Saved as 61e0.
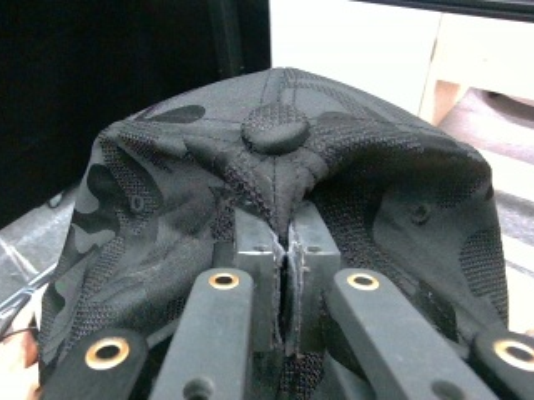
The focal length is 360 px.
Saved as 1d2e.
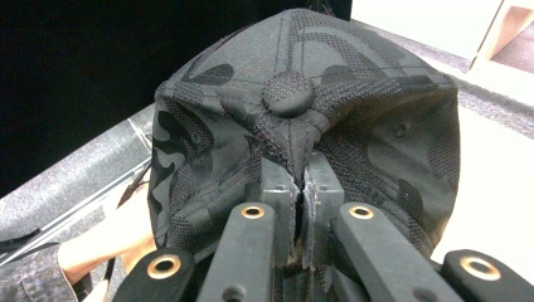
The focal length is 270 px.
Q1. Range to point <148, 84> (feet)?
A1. about 4.5 feet

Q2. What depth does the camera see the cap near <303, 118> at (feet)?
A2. about 0.3 feet

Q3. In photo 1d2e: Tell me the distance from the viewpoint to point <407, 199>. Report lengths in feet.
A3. about 0.4 feet

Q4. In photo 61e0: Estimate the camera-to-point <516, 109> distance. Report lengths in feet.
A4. about 5.7 feet

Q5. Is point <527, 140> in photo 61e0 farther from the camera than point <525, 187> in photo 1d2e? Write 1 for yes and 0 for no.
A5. 1

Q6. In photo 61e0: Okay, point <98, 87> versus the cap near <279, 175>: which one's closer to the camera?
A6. the cap near <279, 175>

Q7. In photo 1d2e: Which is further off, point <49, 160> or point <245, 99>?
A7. point <49, 160>

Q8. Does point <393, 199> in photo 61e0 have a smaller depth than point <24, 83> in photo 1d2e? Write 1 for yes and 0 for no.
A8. 1

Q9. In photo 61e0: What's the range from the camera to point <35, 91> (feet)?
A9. about 4.0 feet

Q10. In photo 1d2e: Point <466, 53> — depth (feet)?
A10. about 4.3 feet

